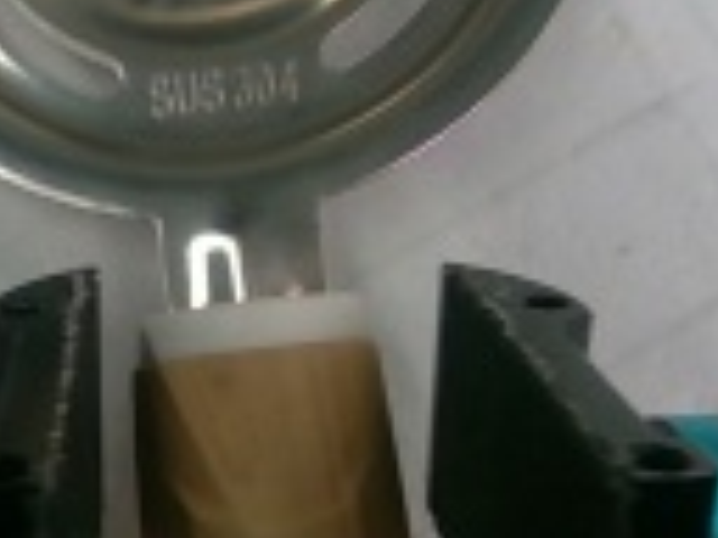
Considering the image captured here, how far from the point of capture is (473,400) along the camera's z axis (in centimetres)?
9.1

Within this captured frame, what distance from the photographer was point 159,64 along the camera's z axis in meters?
0.119

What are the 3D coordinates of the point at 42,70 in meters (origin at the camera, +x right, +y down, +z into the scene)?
(-0.031, -0.020, 0.117)

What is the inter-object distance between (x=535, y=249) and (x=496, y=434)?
0.039 meters

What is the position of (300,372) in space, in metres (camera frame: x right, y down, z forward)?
(-0.004, 0.007, 0.088)

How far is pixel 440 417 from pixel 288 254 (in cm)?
2.6

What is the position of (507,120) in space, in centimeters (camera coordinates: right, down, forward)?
(1.4, -1.5, 12.6)

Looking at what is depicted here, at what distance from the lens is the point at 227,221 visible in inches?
4.47

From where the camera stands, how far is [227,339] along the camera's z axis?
0.088m

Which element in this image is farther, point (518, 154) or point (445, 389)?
point (518, 154)

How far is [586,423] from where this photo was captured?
0.076m

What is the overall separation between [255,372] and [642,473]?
0.028m

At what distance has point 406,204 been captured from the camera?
0.403ft

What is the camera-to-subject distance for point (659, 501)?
2.82 inches

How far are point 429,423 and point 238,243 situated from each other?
0.025 metres

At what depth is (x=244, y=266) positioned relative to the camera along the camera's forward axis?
0.366 ft

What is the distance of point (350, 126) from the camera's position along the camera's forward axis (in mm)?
120

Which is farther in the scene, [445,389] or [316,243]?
[316,243]

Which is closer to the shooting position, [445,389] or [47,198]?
[445,389]

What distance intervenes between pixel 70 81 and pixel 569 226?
0.167ft
